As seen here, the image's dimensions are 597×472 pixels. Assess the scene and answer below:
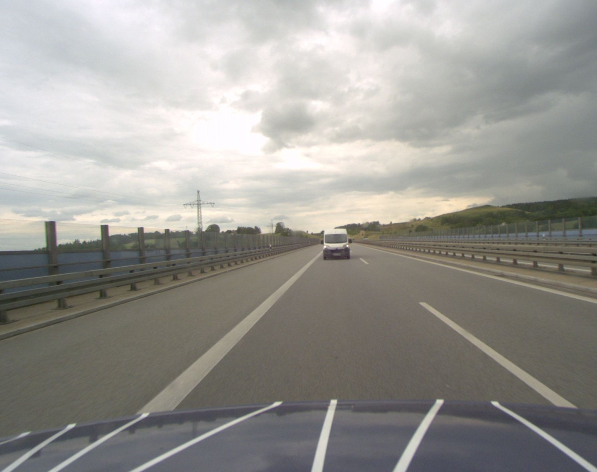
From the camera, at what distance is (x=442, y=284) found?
1005 centimetres

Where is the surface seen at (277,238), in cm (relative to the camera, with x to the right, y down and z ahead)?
(-251, 35, 4296)

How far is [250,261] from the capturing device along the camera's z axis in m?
25.0

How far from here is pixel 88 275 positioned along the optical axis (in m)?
10.7

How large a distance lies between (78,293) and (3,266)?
169cm

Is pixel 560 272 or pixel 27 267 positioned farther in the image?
pixel 560 272

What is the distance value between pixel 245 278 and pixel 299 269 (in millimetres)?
4048

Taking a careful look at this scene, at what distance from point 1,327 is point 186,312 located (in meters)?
3.27

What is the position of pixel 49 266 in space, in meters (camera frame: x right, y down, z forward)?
(-6.61, 0.84, 9.31)

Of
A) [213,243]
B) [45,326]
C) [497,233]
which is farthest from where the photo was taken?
[497,233]

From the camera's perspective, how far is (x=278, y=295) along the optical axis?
971cm

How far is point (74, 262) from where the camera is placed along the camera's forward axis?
1025 cm

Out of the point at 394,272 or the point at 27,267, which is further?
the point at 394,272

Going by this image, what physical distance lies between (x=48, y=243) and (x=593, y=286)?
47.9 feet

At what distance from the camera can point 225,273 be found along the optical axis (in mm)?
16750

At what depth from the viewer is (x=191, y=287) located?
12.4 metres

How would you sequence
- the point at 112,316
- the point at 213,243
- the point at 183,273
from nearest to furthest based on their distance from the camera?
1. the point at 112,316
2. the point at 183,273
3. the point at 213,243

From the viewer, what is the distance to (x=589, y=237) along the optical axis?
23.3 metres

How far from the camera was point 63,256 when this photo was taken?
32.4 feet

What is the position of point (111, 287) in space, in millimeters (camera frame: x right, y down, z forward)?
(-5194, 1468, 9549)

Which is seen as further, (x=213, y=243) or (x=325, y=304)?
(x=213, y=243)

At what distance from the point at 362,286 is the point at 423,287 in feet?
6.58

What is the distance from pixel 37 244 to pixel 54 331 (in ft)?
11.2
